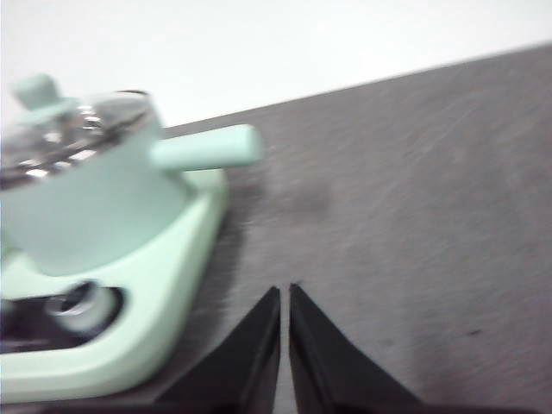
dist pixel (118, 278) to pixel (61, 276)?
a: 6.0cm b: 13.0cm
a: 6.0cm
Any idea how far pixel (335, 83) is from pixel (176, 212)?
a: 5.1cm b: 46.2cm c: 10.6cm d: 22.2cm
b: 46.2cm
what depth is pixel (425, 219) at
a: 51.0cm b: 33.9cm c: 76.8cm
b: 33.9cm
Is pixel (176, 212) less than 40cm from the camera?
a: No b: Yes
b: Yes
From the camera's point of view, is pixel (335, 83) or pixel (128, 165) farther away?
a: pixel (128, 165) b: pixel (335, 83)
b: pixel (335, 83)
